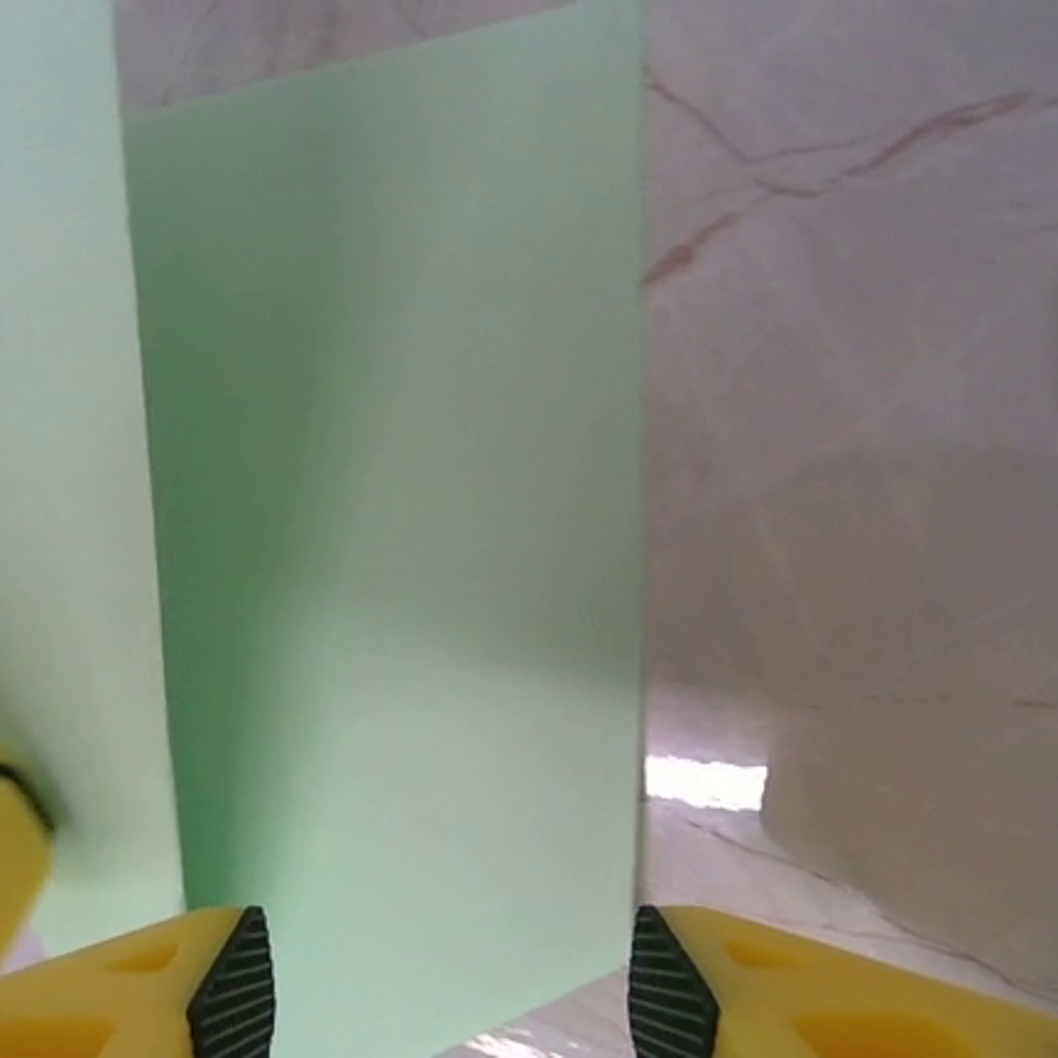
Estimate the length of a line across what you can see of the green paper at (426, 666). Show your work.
Actual size ≈ 13.1 cm
Edges: (379, 58), (456, 1042)
Size in pixels = √((456 - 379)² + (1042 - 58)²) = 987 px
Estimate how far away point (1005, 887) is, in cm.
8.8
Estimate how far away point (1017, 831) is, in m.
0.09
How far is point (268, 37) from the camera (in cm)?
11.0
